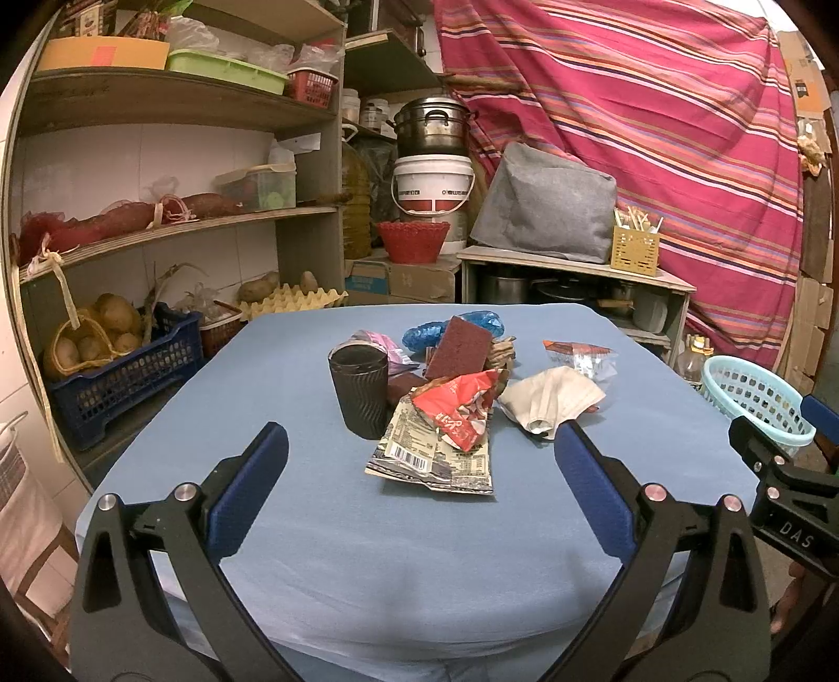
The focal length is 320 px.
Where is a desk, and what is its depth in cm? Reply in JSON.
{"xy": [294, 378], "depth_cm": 40.8}
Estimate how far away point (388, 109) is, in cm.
116.4
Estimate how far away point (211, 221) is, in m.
0.50
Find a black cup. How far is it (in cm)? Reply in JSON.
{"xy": [361, 391], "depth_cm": 29.2}
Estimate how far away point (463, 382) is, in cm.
28.6
